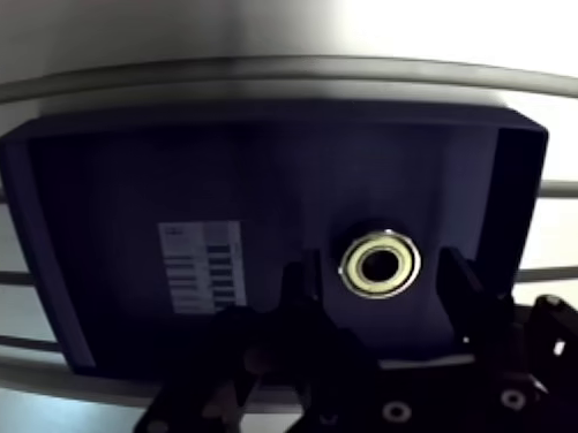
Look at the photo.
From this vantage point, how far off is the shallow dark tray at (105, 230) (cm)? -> 18.7 cm
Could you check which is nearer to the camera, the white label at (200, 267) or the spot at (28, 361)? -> The white label at (200, 267)
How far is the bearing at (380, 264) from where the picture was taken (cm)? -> 18.8 cm
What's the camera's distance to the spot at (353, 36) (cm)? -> 15.6 cm
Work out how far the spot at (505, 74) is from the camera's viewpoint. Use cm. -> 16.3 cm
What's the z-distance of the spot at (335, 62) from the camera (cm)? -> 16.3 cm
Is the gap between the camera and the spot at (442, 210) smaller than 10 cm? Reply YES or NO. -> NO
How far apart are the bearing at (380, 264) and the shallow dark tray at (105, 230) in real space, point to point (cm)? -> 12.2 cm
